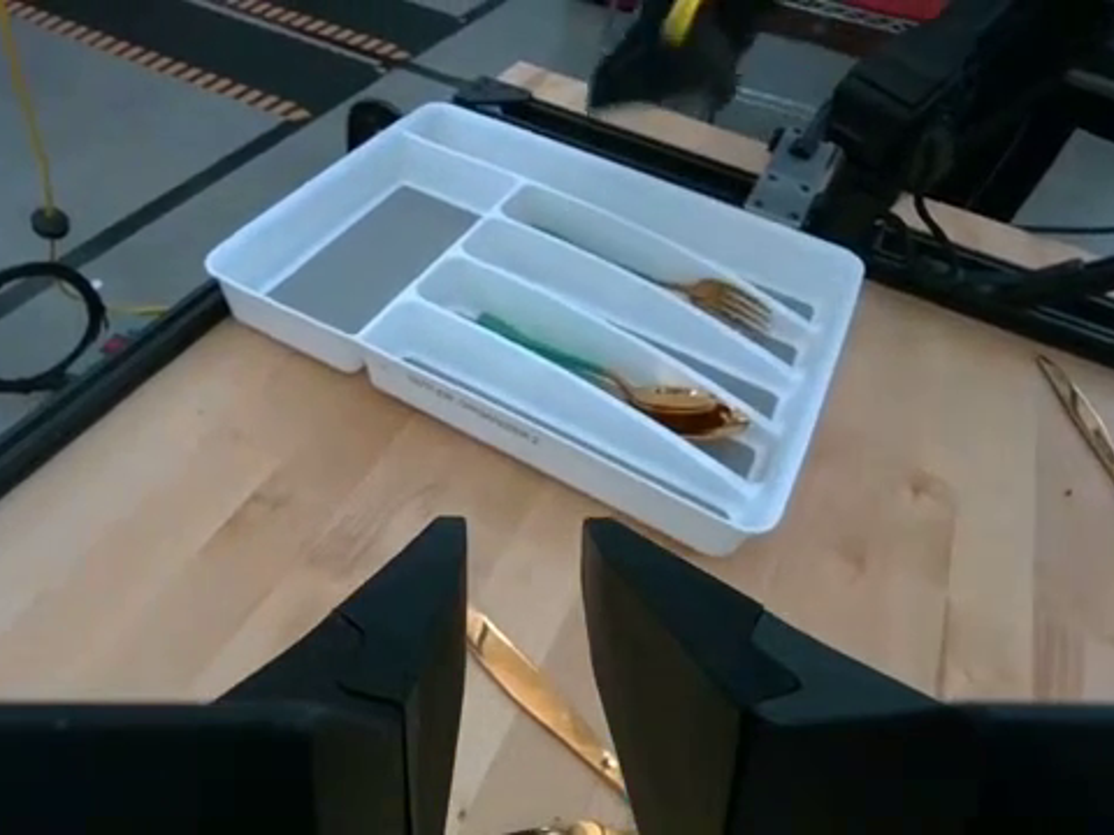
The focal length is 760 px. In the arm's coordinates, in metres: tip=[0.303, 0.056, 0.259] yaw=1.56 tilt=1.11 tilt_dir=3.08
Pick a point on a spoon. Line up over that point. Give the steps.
Spoon: pixel (697, 416)
Where the gripper would land: below the image
Offset right in the image ≈ 0.161 m
Offset up in the image ≈ 0.269 m
Image right, in the arm's axes = (cos(yaw), sin(yaw)) = (cos(1.56), sin(1.56)) = (0.011, 1.000)
Image up, in the arm's axes = (-sin(yaw), cos(yaw)) = (-1.000, 0.011)
Move = offset right × image right + offset up × image up = 0.161 × (0.011, 1.000) + 0.269 × (-1.000, 0.011) = (-0.267, 0.164) m
New position = tip + move = (0.303, 0.056) + (-0.267, 0.164) = (0.036, 0.220) m
Length of the move = √((-0.267)² + 0.164²) = 0.313 m
Lined up already (within 0.02 m)? 0.313 ≥ 0.02, so no
